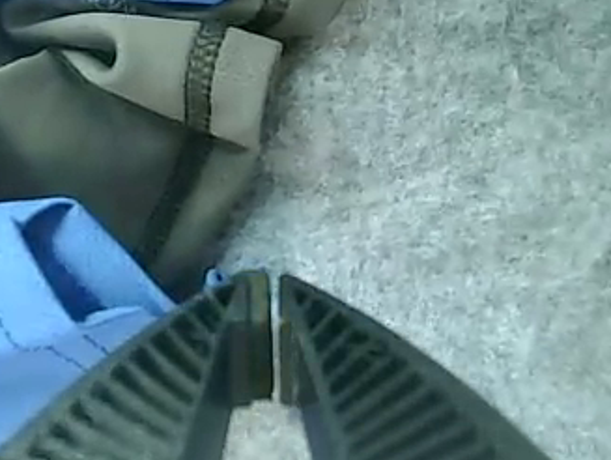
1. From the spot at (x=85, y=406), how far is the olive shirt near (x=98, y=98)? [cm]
9.7 cm
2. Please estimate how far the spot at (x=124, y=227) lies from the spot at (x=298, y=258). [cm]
4.5 cm
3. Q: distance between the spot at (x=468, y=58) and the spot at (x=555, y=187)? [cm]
3.8 cm
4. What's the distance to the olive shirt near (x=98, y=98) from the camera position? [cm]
18.3 cm
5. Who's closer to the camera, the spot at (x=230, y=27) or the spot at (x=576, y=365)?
the spot at (x=230, y=27)
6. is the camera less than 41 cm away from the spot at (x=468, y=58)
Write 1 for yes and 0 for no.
1
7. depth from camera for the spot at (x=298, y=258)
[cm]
21.5 cm
